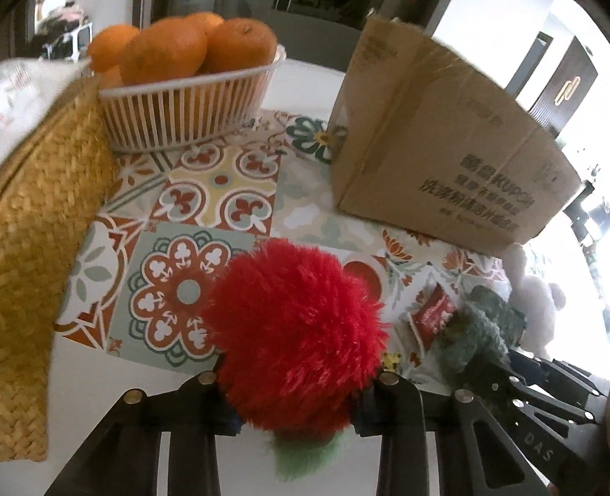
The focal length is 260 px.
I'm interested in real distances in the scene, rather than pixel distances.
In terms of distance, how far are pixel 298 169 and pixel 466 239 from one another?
179mm

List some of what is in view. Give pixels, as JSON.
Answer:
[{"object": "green tuft", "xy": [305, 456]}, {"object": "woven straw cushion", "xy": [22, 254]}]

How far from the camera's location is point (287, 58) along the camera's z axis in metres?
0.452

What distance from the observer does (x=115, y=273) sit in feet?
0.438

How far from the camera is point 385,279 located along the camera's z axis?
0.186m

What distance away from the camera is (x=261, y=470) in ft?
0.318

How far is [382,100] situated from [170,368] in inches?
7.83

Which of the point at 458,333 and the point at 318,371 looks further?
the point at 458,333

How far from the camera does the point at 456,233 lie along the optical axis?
213mm

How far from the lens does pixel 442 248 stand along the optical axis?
225mm

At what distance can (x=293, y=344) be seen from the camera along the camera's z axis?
0.066 m

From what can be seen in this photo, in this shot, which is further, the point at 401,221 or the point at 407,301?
the point at 401,221

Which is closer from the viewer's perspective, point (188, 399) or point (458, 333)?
point (188, 399)

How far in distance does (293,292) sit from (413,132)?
0.126 meters

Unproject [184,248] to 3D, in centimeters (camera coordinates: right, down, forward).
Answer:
(-8.0, 0.0, 15.7)

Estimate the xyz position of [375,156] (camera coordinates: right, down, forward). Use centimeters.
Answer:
(4.6, -6.0, 15.5)

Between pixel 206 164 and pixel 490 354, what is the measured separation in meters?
0.265

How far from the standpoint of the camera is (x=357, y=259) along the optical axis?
0.189 metres
